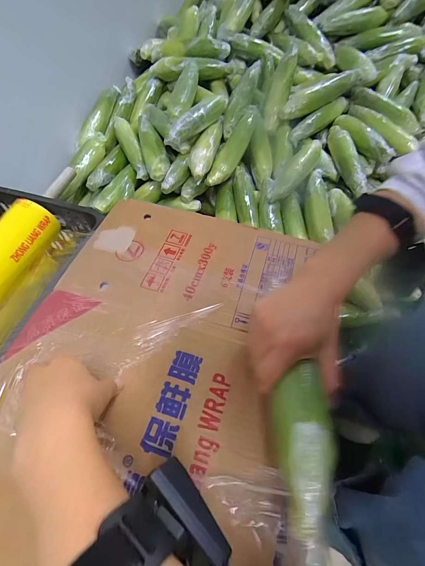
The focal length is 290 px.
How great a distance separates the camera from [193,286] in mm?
414

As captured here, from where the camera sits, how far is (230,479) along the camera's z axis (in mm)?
273

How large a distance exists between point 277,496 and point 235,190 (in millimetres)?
675

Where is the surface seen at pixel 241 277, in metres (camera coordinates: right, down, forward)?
(0.043, -0.009, 0.424)

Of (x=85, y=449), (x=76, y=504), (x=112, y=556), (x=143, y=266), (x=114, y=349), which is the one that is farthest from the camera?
(x=143, y=266)

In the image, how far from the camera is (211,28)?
90.5 centimetres

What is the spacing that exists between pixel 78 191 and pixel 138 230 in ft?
1.595

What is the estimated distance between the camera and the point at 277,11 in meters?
0.943

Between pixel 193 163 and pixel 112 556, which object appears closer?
pixel 112 556

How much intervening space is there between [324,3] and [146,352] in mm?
1249

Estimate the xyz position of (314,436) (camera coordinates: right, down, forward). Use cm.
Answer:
(8.5, 12.8, 23.8)

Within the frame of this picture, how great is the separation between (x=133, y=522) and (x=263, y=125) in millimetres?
883

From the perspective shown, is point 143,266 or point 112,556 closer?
point 112,556

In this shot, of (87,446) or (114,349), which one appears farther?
(114,349)

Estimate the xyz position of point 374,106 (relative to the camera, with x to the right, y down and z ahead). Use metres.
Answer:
(0.443, -0.484, 0.783)

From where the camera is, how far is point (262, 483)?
27.9 centimetres

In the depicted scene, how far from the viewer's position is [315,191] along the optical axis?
2.326 ft

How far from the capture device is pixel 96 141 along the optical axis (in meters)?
0.821

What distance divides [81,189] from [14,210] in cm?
35.4

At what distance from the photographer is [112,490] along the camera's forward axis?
16.7cm

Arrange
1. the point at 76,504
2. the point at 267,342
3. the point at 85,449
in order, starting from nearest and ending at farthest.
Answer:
1. the point at 76,504
2. the point at 85,449
3. the point at 267,342

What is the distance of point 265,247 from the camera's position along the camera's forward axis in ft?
1.506

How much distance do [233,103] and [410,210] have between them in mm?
686
